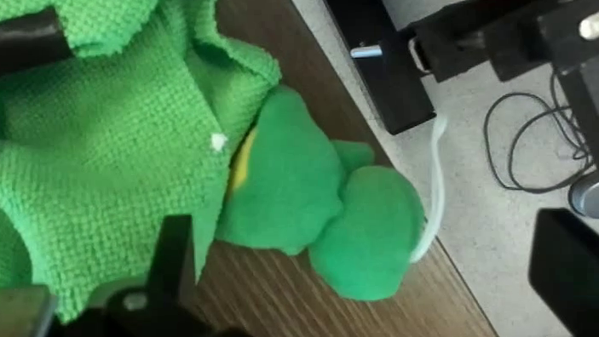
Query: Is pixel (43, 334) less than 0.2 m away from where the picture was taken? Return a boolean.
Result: true
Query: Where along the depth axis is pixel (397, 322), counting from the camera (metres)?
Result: about 0.234 m
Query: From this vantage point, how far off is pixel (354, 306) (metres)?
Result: about 0.232 m
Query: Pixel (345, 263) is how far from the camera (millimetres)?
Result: about 206 mm
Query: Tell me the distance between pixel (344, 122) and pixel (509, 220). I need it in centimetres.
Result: about 84.2 cm
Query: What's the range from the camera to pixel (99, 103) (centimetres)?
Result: about 20.1 cm
